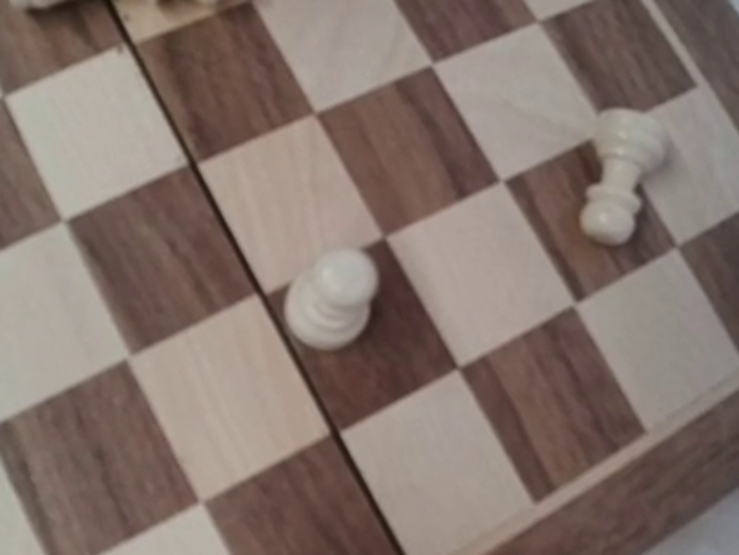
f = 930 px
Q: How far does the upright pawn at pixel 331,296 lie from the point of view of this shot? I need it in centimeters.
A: 15.7 cm
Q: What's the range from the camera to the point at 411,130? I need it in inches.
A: 7.8 in
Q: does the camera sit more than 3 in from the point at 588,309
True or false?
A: true
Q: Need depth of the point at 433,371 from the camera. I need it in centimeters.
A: 18.4 cm
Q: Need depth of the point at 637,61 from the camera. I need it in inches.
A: 8.5 in
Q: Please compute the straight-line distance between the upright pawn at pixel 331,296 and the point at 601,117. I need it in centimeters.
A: 7.9 cm
